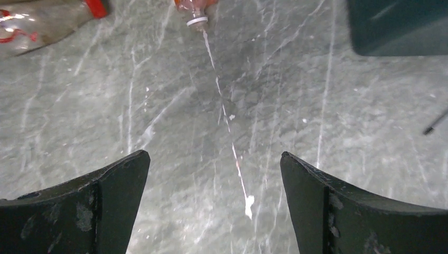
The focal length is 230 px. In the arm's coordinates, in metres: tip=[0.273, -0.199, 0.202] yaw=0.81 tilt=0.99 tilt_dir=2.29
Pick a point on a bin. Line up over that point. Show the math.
Bin: at (401, 26)
Spot straight below the gripper: (202, 152)
Error right in the image ≈ 0.225 m
Error up in the image ≈ 0.148 m
Image right, in the arm's axes = (cos(yaw), sin(yaw)) = (cos(0.81), sin(0.81)) = (0.689, 0.724)
Image up, in the arm's axes = (-sin(yaw), cos(yaw)) = (-0.724, 0.689)
Move = error right · image right + error up · image up = 0.225 · (0.689, 0.724) + 0.148 · (-0.724, 0.689) = (0.048, 0.265) m
Target = tip + move = (0.273, -0.199) + (0.048, 0.265) = (0.321, 0.066) m
Length of the move = √(0.048² + 0.265²) = 0.269 m
Already lined up (within 0.02 m)? 0.269 ≥ 0.02, so no
